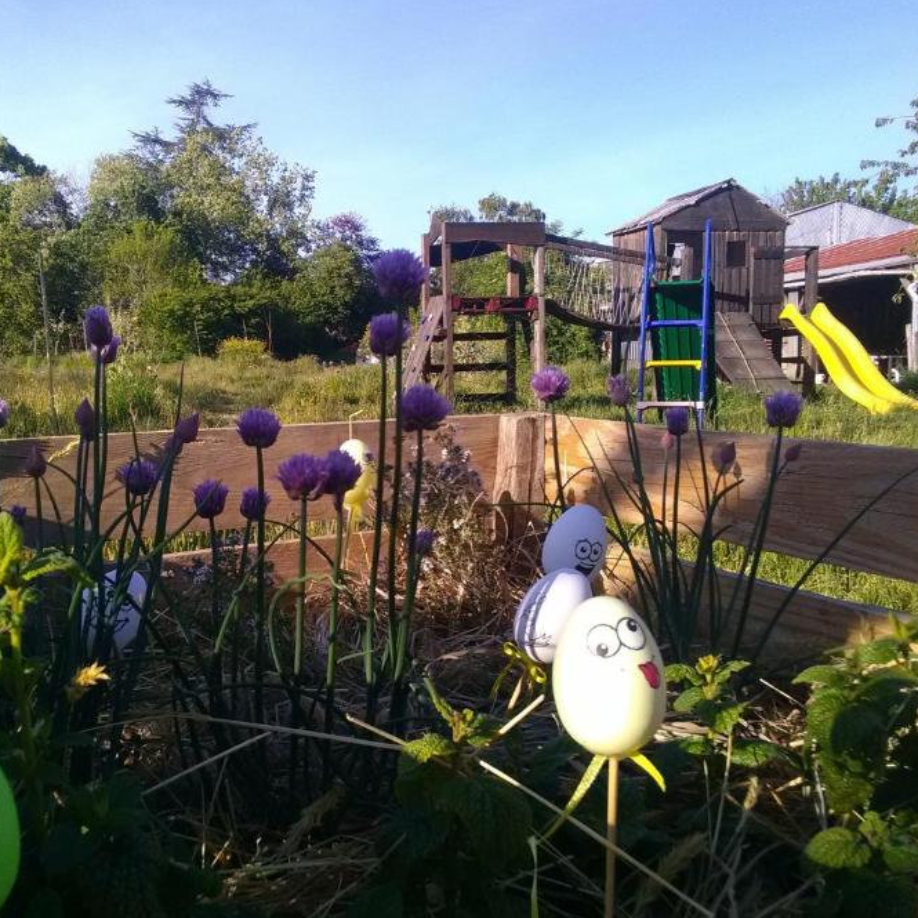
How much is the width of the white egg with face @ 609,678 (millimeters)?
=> I'd put it at 41 mm.
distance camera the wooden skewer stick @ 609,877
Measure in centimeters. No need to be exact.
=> Around 49 cm.
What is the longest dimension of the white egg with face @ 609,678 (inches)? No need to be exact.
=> About 2 in, I think.
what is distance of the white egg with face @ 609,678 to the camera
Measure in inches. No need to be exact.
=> 19 in or so.
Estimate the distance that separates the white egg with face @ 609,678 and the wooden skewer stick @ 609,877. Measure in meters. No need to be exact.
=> About 0.07 m.
